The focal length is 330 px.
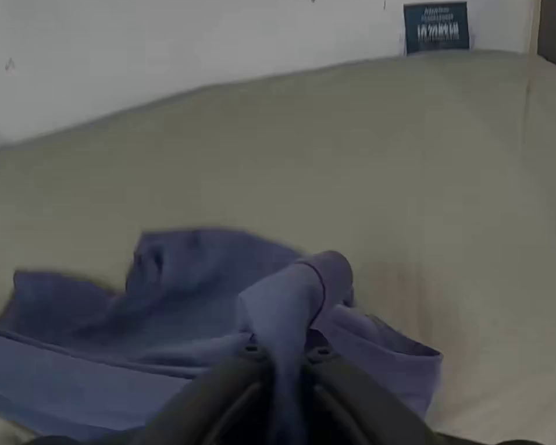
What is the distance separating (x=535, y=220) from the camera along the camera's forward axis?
11.72 inches

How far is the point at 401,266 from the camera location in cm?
31.5

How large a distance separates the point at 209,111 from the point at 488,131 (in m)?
0.545

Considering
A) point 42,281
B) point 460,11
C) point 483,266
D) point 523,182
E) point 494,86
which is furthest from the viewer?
point 460,11

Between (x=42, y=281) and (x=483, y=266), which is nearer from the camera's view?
(x=483, y=266)

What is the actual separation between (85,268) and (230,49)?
62.2cm

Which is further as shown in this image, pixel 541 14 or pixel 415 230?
pixel 541 14

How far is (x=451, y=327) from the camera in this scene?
0.847 feet

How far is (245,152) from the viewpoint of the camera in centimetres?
52.4

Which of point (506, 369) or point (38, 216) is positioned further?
point (38, 216)

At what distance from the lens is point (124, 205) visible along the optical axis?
1.628 ft

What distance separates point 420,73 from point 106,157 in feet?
2.263

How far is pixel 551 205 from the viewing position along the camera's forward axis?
302 mm

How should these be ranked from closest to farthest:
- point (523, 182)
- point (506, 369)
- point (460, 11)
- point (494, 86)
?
point (506, 369) < point (523, 182) < point (494, 86) < point (460, 11)

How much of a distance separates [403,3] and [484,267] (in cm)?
68.6

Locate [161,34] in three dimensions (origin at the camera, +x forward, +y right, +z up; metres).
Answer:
(0.722, -0.307, 0.472)

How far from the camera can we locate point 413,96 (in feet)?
1.770

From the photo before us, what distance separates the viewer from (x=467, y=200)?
0.346 meters

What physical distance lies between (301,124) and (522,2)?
71.2 cm

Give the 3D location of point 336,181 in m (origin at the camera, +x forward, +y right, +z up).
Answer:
(0.426, 0.077, 0.054)

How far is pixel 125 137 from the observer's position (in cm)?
68.8

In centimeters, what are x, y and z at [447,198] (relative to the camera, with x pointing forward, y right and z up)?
(35.7, 20.1, 2.5)

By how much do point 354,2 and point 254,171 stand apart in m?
0.524
